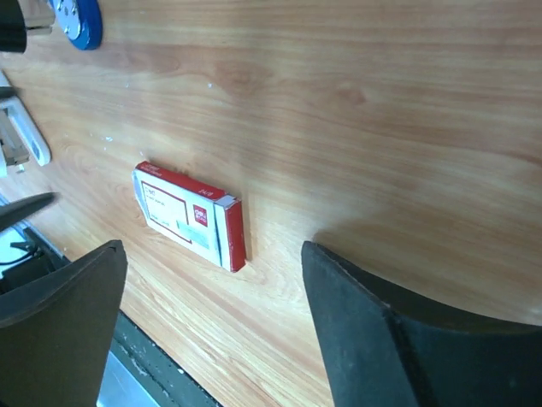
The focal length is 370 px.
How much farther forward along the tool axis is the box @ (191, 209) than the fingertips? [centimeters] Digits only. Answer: 3.3
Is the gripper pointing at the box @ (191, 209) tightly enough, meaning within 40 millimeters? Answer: Yes.
